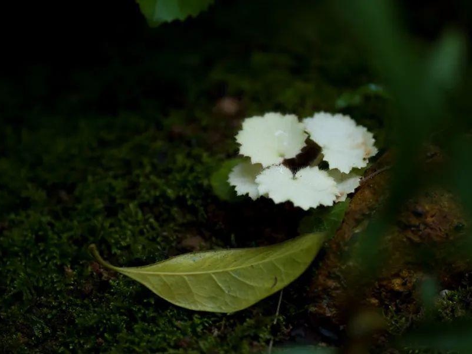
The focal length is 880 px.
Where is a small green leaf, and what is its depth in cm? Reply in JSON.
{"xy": [225, 274], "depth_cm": 30.5}
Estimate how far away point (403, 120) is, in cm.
18.3
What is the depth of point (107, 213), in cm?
36.0
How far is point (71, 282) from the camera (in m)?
0.33
